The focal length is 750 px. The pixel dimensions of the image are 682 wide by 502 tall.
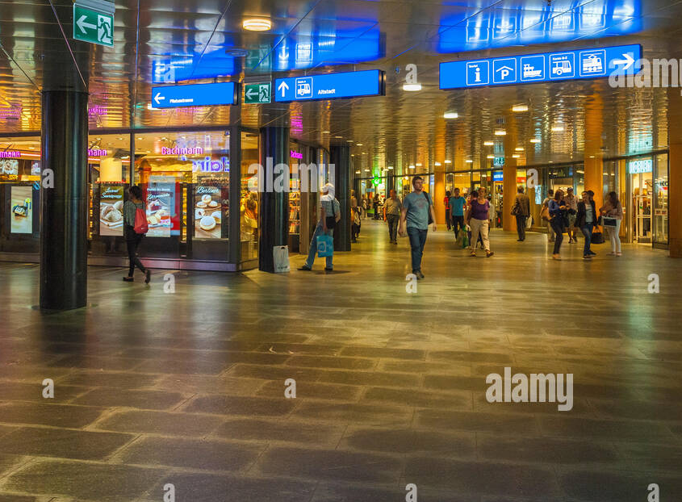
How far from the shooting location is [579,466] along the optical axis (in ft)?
14.4

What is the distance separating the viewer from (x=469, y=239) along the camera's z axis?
25.4 m

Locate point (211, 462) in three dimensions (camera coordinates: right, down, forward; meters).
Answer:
(-0.73, 1.20, 4.28)

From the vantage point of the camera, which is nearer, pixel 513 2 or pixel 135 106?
pixel 513 2

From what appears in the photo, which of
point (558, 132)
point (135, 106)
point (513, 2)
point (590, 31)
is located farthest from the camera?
point (558, 132)

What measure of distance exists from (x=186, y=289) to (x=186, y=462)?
9.09 metres

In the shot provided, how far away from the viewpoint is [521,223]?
31141mm

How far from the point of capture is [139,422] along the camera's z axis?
16.6ft

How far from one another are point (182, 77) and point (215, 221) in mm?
5795

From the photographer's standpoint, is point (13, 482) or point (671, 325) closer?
point (13, 482)

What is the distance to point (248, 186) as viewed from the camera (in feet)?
56.7

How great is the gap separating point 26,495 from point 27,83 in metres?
9.43

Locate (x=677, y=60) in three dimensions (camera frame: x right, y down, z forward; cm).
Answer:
(461, -263, 1059)

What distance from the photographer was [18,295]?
39.2 feet

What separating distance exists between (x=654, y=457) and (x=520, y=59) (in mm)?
5747

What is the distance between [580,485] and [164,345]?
16.0 feet

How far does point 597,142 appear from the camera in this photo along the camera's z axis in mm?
24509

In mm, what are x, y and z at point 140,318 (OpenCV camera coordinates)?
(-2592, 873, 9664)

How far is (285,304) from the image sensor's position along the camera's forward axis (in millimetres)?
11165

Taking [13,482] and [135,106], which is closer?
[13,482]

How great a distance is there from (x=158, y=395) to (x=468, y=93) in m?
9.67

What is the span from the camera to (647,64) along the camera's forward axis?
1122cm

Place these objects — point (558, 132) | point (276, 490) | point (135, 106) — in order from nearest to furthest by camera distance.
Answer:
point (276, 490) < point (135, 106) < point (558, 132)
